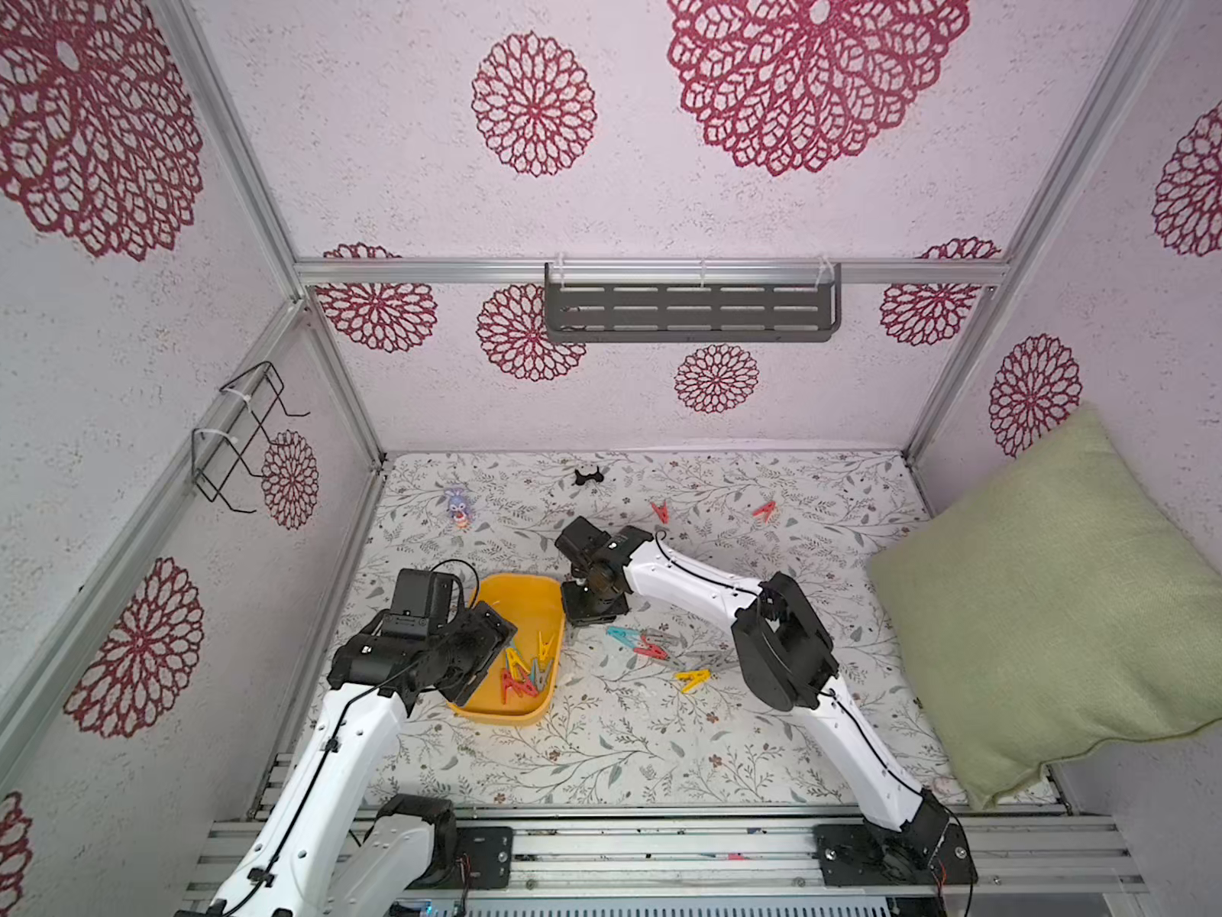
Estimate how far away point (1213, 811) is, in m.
0.656
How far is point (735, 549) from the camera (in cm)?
108.7
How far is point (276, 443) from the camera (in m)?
0.936
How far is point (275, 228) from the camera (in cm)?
87.6
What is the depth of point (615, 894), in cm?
73.2
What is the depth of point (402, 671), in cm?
52.3
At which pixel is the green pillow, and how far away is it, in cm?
(1058, 599), 70.7 cm
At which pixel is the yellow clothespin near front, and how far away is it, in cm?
(692, 679), 91.3 cm
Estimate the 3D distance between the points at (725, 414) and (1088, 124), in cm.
69.0
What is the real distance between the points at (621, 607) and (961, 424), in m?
0.786
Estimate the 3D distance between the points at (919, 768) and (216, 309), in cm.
119.5
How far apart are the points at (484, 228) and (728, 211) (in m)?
0.390
